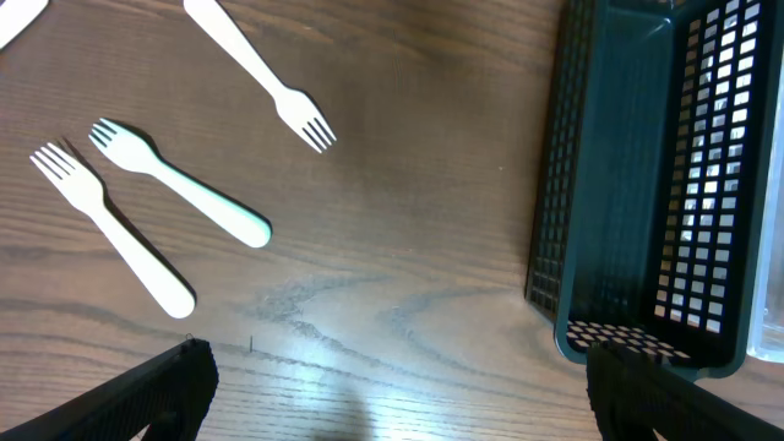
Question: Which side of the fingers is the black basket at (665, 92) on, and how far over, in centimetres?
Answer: right 23

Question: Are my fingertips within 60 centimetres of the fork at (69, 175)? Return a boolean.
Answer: true

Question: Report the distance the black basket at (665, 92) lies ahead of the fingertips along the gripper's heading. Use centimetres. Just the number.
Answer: 28

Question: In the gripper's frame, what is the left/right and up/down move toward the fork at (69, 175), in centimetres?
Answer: left 25, down 3

